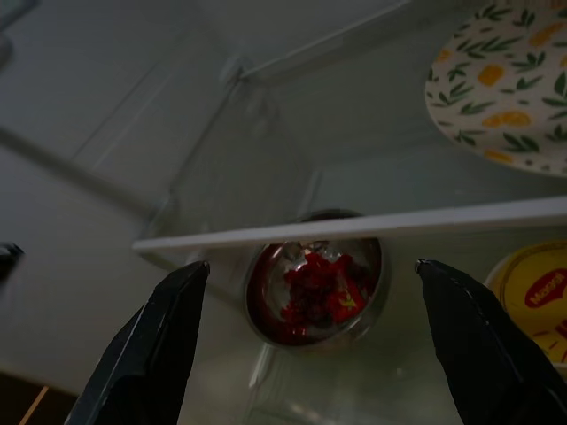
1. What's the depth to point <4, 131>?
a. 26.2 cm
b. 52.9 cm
a
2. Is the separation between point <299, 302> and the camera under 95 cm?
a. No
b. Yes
b
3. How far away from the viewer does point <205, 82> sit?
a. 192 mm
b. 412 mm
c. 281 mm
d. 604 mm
b
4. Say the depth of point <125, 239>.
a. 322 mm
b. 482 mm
a
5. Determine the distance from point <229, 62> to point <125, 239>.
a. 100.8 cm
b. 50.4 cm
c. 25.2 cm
c
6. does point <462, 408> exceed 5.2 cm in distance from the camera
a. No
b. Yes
b
